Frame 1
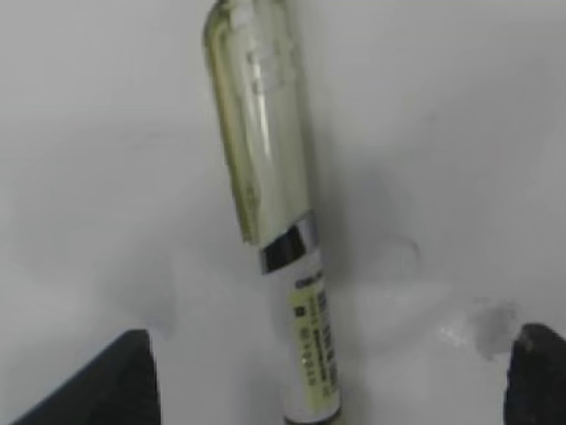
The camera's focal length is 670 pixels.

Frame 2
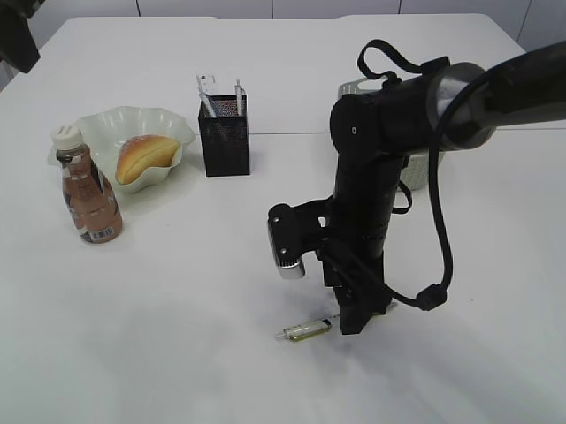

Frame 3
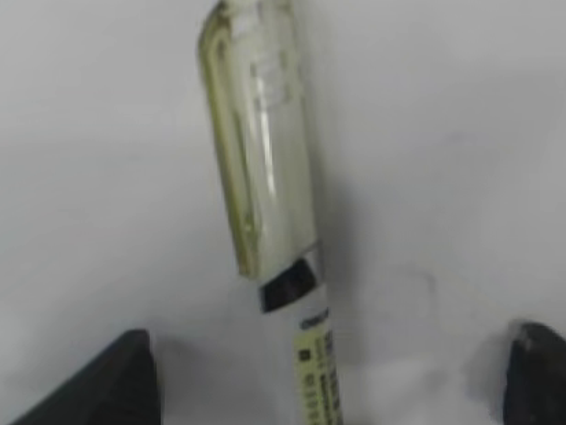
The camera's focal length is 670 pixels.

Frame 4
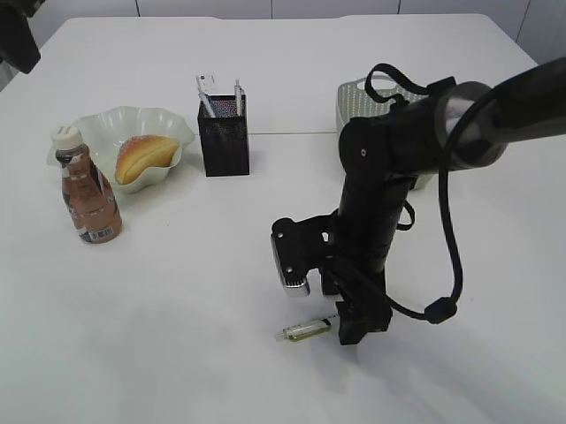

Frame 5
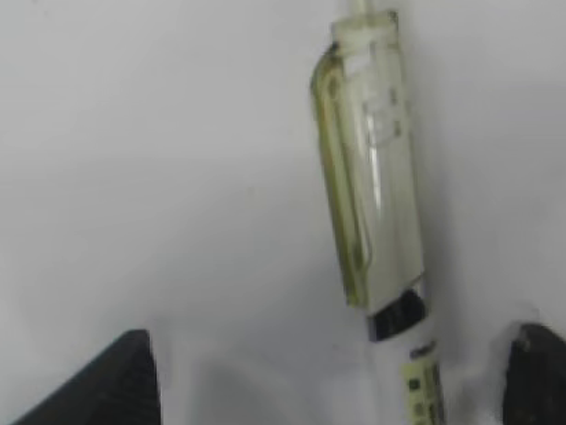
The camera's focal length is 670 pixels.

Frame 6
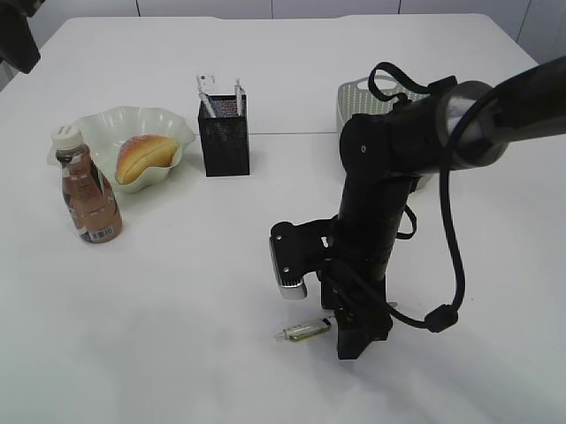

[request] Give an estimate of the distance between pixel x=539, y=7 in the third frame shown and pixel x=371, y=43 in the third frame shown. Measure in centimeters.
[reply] 2.7
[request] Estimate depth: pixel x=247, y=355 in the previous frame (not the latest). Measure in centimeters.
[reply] 13.0
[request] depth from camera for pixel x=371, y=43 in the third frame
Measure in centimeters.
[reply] 10.9
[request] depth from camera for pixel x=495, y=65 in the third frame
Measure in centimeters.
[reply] 10.8
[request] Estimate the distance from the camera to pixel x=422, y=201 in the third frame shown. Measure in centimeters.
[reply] 11.4
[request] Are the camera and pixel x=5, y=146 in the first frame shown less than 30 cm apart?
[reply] yep
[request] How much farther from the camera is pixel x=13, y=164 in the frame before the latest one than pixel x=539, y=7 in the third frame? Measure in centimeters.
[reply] 2.6
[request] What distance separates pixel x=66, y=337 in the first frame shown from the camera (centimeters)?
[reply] 14.8
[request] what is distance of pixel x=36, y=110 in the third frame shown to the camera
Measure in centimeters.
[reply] 11.8
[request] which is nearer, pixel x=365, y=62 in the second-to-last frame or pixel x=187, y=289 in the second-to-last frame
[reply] pixel x=365, y=62 in the second-to-last frame
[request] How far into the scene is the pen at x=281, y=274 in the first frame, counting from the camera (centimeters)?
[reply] 12.5
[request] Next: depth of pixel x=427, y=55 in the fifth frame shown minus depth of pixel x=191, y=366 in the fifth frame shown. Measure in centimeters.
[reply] -2.2
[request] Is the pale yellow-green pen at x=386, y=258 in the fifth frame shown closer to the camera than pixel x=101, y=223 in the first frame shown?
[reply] yep
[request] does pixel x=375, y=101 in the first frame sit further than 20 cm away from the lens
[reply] nope
